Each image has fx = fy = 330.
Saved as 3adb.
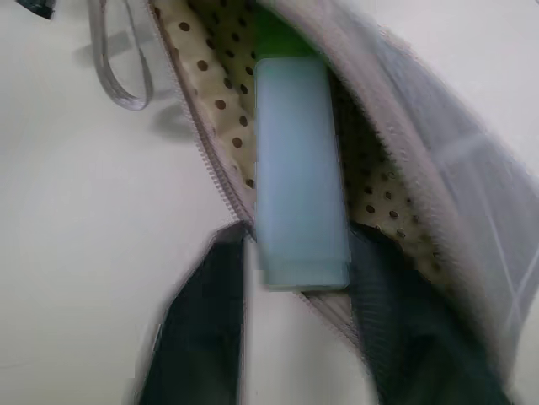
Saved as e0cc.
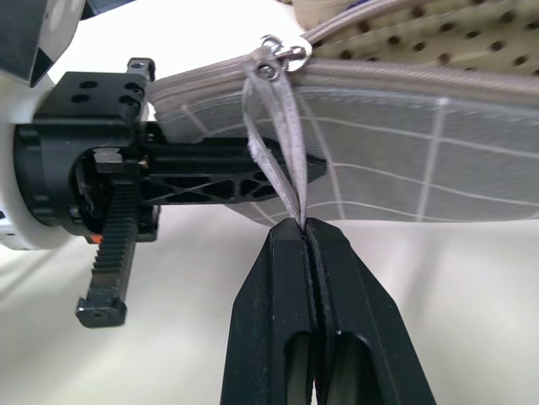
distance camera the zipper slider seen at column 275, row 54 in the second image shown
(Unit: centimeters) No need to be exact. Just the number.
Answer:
9
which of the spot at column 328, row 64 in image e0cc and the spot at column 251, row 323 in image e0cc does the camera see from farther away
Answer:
spot at column 328, row 64 in image e0cc
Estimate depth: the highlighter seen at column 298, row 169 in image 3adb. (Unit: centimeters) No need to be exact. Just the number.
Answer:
9
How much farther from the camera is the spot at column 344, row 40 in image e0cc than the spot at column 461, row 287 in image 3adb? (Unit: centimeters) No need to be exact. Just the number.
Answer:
3
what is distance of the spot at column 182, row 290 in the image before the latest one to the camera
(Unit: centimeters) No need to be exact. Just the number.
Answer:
7
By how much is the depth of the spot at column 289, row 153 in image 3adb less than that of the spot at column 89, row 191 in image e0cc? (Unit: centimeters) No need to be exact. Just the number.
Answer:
3
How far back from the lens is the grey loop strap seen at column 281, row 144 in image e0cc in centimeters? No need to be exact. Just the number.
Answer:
10
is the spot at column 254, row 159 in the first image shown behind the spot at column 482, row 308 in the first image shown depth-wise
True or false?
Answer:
True.
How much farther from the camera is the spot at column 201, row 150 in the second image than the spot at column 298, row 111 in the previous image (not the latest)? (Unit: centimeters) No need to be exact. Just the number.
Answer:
2
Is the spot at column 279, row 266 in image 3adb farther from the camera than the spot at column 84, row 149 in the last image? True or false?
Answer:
False.
